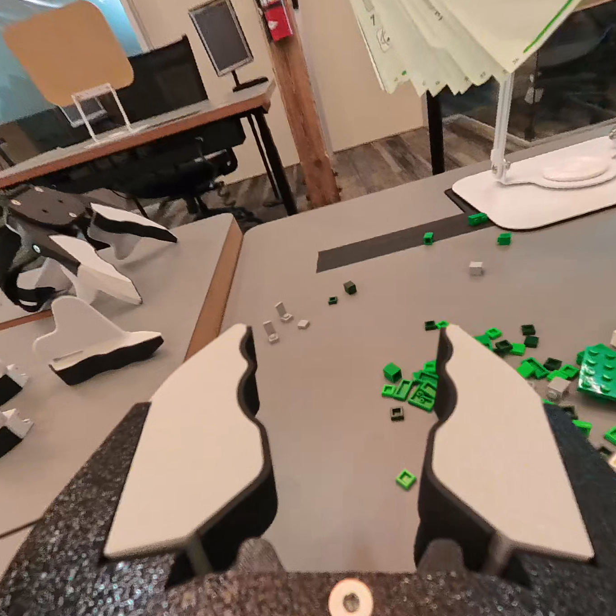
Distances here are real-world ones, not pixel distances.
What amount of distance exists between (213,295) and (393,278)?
17.3 centimetres

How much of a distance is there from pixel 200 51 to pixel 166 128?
7.520 feet

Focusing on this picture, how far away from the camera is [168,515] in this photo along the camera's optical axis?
2.48 inches

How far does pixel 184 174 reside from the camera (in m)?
2.128

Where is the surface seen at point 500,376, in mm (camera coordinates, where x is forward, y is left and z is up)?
(92, -53, -20)

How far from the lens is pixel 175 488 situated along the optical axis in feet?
0.223

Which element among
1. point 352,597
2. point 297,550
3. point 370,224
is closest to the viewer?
point 352,597

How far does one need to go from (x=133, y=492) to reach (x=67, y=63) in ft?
6.077

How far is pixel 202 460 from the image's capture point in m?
0.074

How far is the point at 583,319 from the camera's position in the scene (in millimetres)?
225

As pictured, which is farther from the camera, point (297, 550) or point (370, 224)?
point (370, 224)

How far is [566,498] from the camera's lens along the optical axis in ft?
0.193

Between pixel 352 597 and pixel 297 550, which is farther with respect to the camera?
pixel 297 550

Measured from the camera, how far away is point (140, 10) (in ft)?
10.374

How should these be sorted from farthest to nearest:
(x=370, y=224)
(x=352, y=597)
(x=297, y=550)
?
(x=370, y=224)
(x=297, y=550)
(x=352, y=597)

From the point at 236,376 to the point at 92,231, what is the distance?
1.391ft

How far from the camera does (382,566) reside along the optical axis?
0.145 m

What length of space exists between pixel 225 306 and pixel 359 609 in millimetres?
355

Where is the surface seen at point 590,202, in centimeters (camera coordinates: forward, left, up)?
(33.3, -27.1, 9.7)

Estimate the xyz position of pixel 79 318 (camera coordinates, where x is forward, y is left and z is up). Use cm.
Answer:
(28.1, 16.1, -1.2)

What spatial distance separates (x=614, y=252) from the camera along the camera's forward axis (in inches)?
10.67

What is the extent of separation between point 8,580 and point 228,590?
0.036 metres
